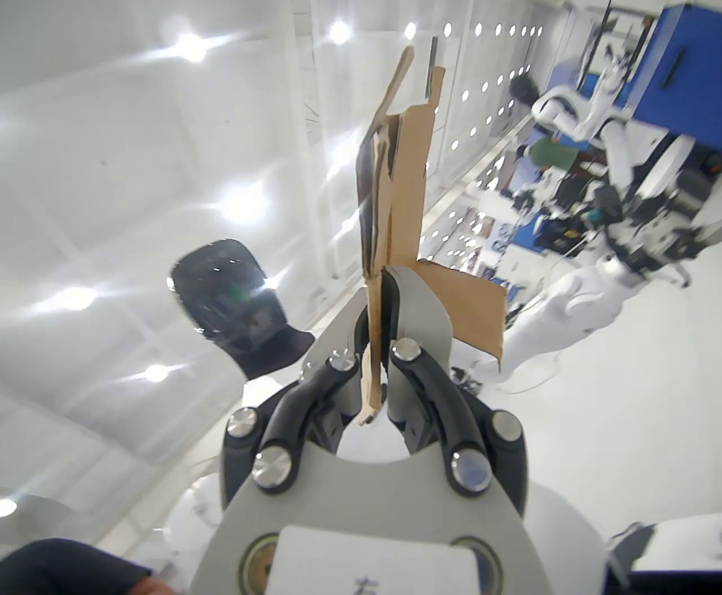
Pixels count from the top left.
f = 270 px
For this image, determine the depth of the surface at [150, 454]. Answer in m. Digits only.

4.309

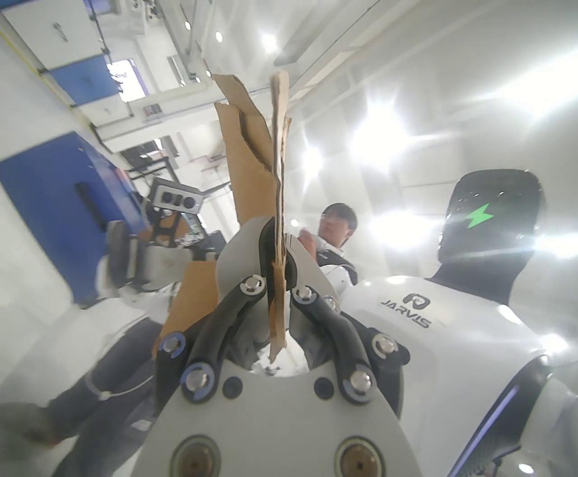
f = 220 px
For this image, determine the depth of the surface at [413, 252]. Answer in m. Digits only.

5.206

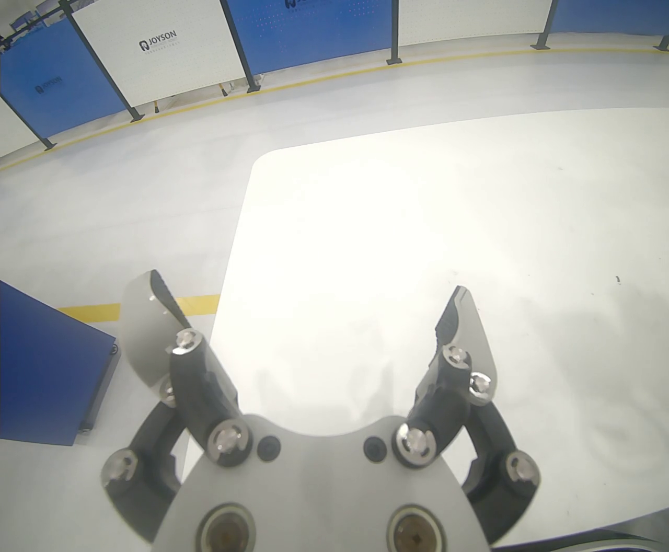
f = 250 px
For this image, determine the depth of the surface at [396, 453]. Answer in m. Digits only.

0.060

